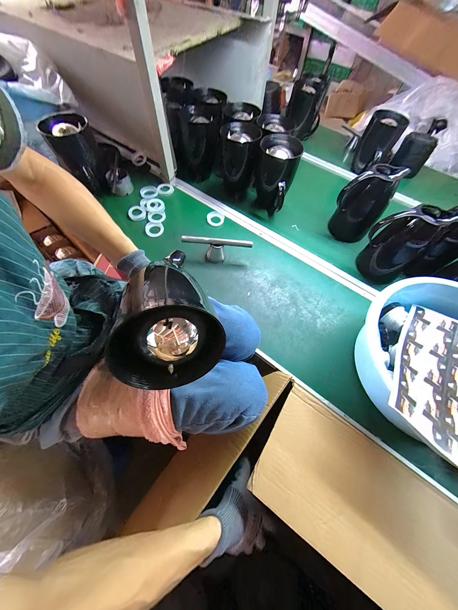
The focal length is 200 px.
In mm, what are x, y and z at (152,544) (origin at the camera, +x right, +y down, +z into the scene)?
(-98, 306, 258)

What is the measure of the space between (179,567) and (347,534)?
25.8 centimetres

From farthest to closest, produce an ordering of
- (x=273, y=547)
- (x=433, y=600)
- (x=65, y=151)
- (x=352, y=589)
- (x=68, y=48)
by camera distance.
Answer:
1. (x=68, y=48)
2. (x=65, y=151)
3. (x=273, y=547)
4. (x=352, y=589)
5. (x=433, y=600)

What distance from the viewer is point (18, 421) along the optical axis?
0.328 meters

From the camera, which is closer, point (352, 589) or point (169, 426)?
point (169, 426)

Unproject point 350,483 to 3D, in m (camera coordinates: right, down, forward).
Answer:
(0.214, 0.316, 0.358)

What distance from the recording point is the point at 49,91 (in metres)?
0.658

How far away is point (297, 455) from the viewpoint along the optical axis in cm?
36.9

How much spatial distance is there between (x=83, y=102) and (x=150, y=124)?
40.4 centimetres

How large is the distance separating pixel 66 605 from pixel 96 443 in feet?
1.372

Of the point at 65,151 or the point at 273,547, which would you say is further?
the point at 65,151

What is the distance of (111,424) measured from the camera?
1.129 ft

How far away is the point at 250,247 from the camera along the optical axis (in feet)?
1.906

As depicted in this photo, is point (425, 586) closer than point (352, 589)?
Yes

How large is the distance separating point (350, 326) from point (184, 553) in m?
0.545

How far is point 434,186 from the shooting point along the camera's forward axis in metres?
0.951

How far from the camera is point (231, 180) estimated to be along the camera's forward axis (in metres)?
0.770

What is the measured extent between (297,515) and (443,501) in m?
0.290

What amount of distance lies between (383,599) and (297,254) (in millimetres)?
688

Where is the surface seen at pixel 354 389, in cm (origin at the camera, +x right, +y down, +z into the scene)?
(29.3, 19.6, 47.1)

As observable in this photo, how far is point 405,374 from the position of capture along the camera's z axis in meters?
0.376

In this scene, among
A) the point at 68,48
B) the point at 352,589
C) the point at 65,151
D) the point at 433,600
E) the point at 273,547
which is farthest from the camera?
the point at 68,48

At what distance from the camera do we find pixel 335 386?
470mm
